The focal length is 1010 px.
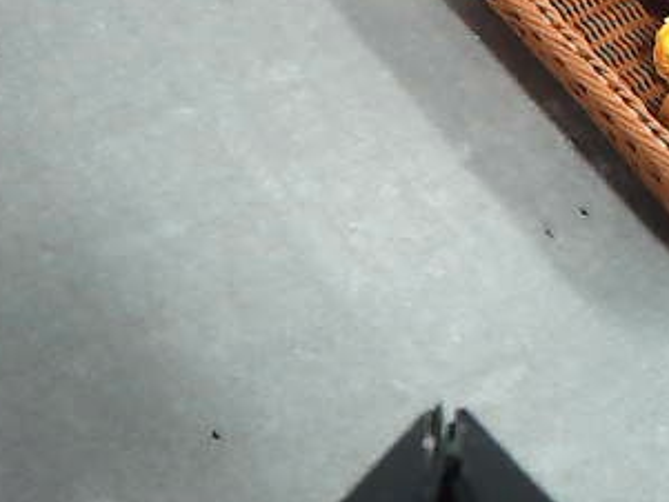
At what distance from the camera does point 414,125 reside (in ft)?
1.727

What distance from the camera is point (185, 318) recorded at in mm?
459

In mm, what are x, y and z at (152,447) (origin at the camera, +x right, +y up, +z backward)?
(-74, -81, -426)

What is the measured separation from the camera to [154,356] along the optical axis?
17.64 inches

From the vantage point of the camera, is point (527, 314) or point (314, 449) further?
point (527, 314)

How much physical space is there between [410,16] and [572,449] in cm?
26.5

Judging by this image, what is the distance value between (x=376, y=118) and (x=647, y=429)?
0.684 ft

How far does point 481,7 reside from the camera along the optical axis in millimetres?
578

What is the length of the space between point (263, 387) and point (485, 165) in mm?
166

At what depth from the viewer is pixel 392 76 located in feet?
1.785

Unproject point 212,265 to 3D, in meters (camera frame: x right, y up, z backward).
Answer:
(-0.056, -0.007, -0.474)

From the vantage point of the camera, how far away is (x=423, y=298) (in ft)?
1.548

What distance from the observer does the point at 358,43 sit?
556 millimetres

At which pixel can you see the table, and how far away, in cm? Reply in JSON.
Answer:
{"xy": [54, 149], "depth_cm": 50.3}

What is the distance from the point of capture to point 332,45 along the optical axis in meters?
0.553

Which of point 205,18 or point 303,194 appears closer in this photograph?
point 303,194

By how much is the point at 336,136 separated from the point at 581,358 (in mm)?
168

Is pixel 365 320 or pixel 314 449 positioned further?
pixel 365 320
